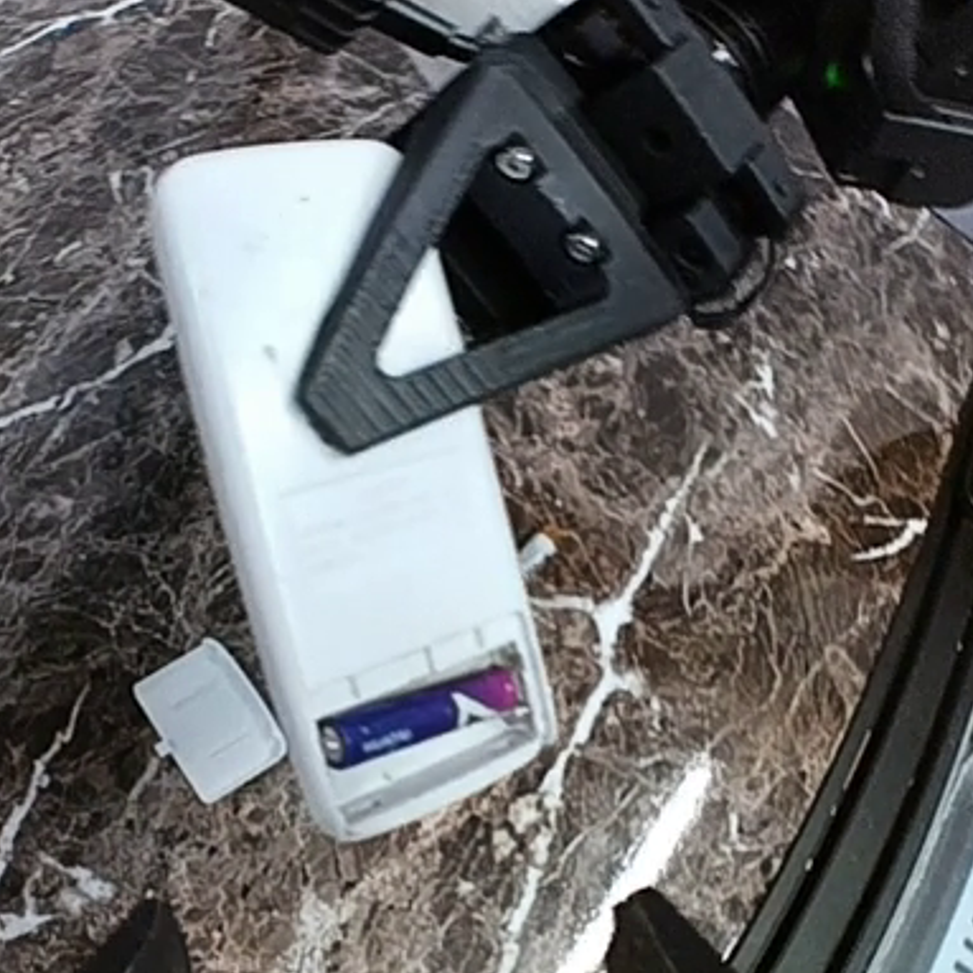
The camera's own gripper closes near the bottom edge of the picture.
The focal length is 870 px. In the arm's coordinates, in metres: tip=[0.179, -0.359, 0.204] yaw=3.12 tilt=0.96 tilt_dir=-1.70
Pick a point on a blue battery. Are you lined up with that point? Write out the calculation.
Blue battery: at (364, 732)
Where the gripper would land, going straight down: (309, 941)
Gap right in the image ≈ 0.002 m
Gap up in the image ≈ 0.038 m
Image right, in the arm's axes = (cos(yaw), sin(yaw)) = (cos(3.12), sin(3.12)) = (-1.000, 0.022)
Image up, in the arm's axes = (-sin(yaw), cos(yaw)) = (-0.022, -1.000)
Move = gap right · image right + gap up · image up = 0.002 · (-1.000, 0.022) + 0.038 · (-0.022, -1.000) = (-0.003, -0.038) m
Goal = tip + move = (0.179, -0.359) + (-0.003, -0.038) = (0.176, -0.397) m
Length of the move = √((-0.003)² + (-0.038)²) = 0.038 m
Lined up (within 0.02 m)? 0.038 ≥ 0.02, so no
